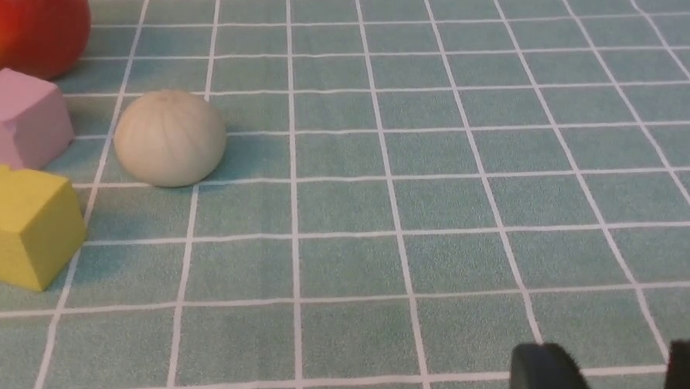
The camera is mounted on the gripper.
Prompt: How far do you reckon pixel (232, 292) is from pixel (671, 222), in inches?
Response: 8.2 inches

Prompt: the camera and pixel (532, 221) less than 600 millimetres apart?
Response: yes

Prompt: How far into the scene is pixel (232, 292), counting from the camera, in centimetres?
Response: 29.5 centimetres

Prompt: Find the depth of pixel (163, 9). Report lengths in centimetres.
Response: 49.2 centimetres

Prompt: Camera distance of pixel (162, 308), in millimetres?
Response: 287 millimetres

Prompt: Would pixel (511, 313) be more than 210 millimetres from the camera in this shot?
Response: yes

